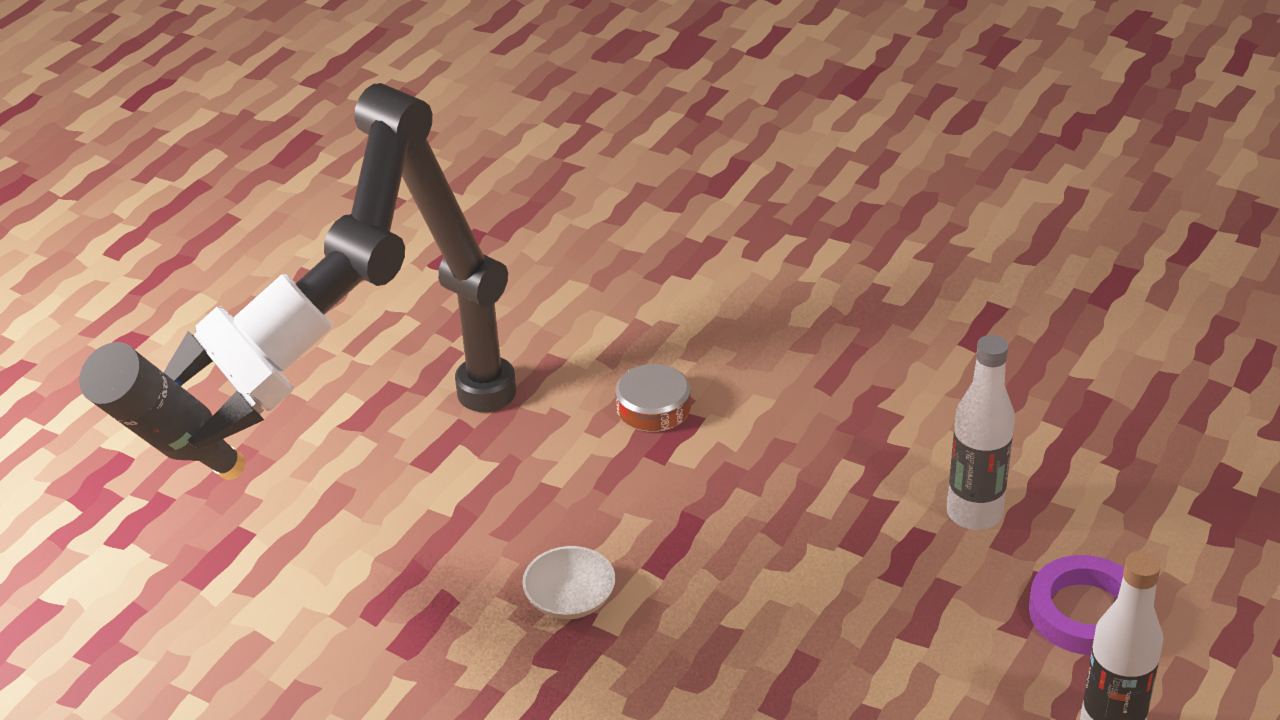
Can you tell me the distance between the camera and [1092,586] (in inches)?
78.16

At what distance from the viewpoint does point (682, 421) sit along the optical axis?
219.1 cm

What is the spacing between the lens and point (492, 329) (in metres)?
2.166

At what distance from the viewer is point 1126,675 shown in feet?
5.730

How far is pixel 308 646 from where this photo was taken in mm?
1961

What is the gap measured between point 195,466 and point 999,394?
89.0cm

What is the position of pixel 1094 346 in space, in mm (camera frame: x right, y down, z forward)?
(532, -16, 2272)

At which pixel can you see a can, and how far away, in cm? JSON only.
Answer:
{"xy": [653, 397], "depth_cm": 217.8}

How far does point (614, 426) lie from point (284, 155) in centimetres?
72.2

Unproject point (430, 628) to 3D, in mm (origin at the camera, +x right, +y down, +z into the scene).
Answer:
(-213, 273, 1973)

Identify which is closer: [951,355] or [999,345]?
[999,345]

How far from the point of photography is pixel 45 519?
2113mm

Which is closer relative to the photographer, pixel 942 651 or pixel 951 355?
pixel 942 651

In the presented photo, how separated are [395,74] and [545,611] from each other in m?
1.092

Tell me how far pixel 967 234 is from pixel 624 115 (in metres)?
0.525

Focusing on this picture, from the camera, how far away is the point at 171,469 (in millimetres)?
2167

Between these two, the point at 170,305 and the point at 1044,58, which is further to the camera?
the point at 1044,58

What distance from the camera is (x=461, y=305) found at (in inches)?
84.33
